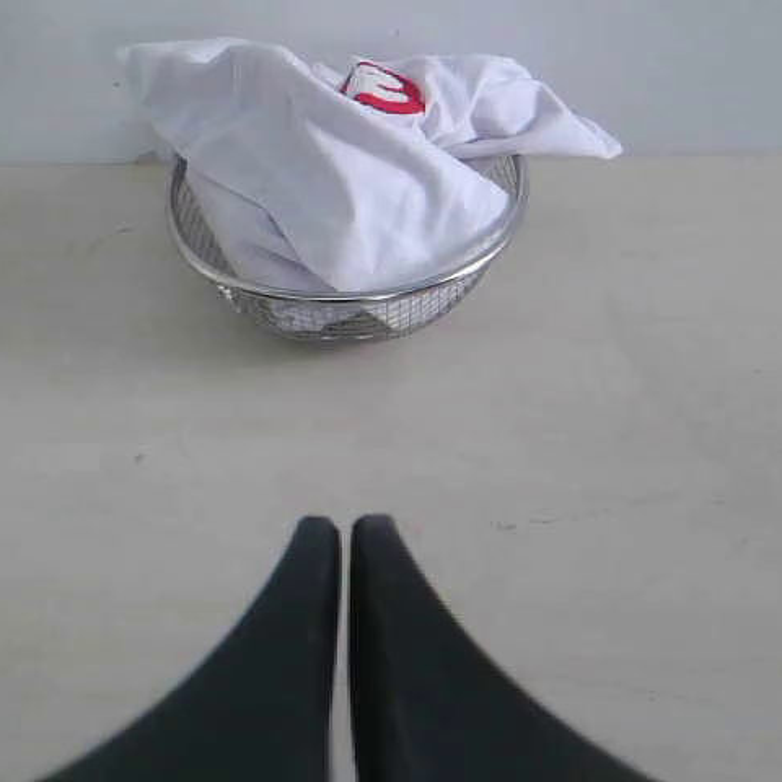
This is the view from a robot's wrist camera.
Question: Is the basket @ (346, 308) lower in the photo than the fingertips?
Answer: No

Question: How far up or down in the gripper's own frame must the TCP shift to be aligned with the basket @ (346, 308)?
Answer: 4 cm down

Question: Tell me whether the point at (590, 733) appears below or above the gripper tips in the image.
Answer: Below

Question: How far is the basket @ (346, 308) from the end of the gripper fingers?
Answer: Approx. 27 cm

